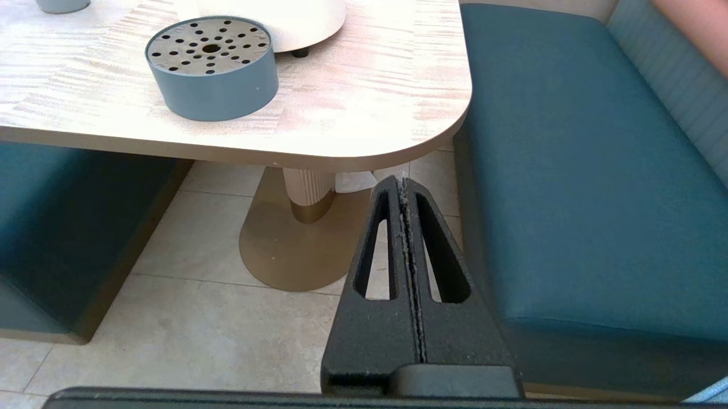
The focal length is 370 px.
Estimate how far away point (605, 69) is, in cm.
102.4
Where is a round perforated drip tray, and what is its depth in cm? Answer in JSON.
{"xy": [211, 58], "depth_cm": 35.2}
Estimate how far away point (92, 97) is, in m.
0.385
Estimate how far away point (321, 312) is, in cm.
100.0
